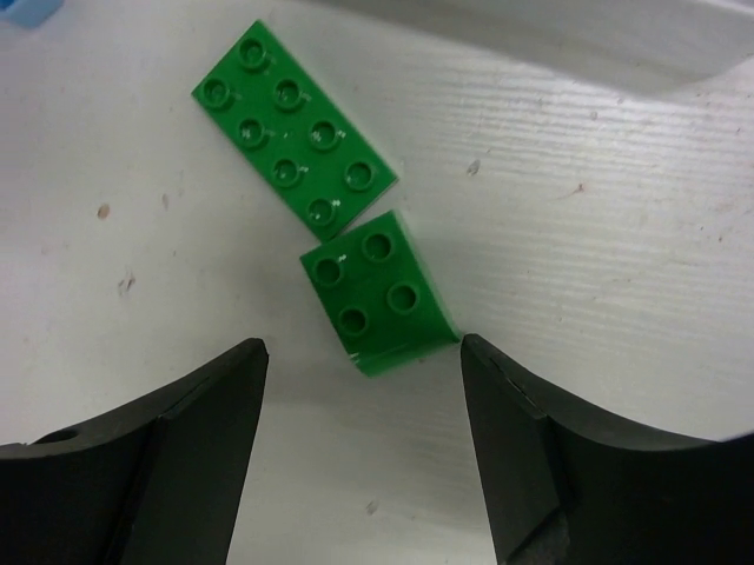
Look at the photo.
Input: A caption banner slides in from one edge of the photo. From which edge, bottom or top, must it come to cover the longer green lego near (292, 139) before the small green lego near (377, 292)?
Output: top
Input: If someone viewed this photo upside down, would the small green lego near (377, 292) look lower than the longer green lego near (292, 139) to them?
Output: no
